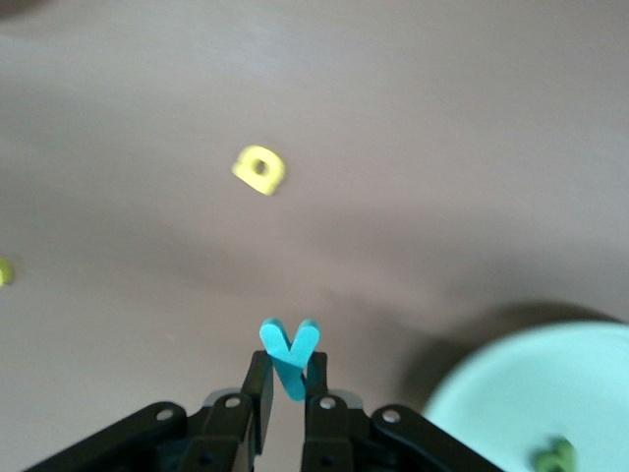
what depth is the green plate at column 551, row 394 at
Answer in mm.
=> Close to 249 mm.
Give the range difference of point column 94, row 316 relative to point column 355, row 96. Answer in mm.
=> About 62 mm.
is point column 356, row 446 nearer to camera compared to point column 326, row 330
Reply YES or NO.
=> YES
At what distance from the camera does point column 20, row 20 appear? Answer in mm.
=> It's 241 mm away.
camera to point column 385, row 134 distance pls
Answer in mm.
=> Around 228 mm.
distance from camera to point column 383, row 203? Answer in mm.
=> Around 238 mm.
